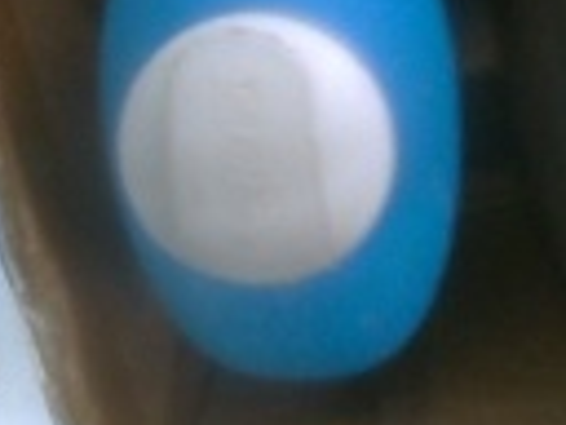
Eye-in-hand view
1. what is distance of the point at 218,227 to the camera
11.6 centimeters
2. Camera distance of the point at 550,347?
19.7 centimeters
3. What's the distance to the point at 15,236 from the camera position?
15.3 centimeters
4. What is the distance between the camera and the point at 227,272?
11.9 centimeters
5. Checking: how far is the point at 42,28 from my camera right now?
17.6 centimeters
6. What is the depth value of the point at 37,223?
15.5 centimeters
